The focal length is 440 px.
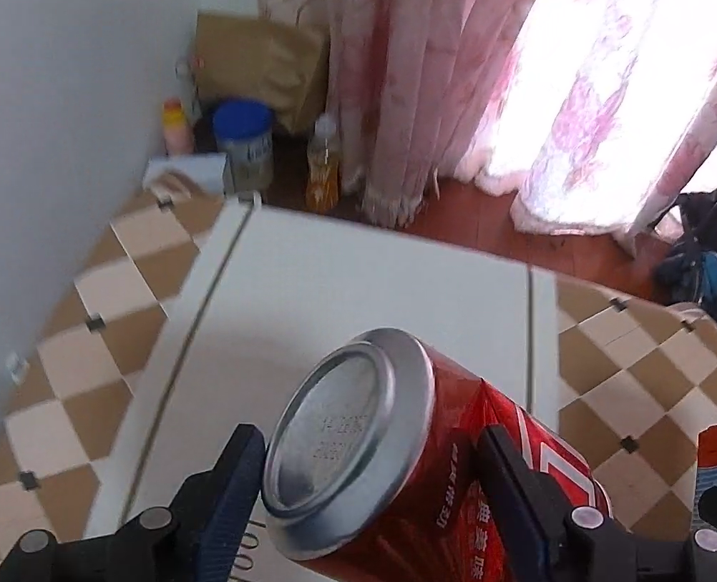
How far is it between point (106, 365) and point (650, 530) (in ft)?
1.23

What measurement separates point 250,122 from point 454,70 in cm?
42.0

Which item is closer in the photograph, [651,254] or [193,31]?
[193,31]

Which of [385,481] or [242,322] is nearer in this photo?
[385,481]

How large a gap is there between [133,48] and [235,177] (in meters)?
0.36

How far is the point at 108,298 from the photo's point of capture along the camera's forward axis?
28.0cm

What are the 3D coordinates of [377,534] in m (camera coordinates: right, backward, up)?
(0.004, -0.082, -0.051)

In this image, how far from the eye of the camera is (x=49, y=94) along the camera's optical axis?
0.49m

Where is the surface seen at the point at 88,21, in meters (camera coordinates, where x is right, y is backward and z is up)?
(-0.431, -0.505, 0.437)

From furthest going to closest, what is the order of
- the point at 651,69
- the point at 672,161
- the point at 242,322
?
the point at 672,161 → the point at 651,69 → the point at 242,322

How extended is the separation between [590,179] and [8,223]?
1061mm

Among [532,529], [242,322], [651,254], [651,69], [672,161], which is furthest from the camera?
[651,254]

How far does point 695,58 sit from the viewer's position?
1.770 feet

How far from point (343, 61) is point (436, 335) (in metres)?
0.61

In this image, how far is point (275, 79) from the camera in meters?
0.83

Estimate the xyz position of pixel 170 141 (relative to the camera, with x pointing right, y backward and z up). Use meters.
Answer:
(-0.391, -0.824, 0.315)

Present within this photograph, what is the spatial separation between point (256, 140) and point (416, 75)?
36.5 centimetres

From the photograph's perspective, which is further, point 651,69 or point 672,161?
point 672,161

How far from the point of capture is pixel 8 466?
0.660 feet

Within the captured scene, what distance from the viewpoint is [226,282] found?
0.970 ft

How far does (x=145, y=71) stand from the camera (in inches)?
27.82

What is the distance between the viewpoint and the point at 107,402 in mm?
237

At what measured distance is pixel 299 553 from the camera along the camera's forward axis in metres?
0.09
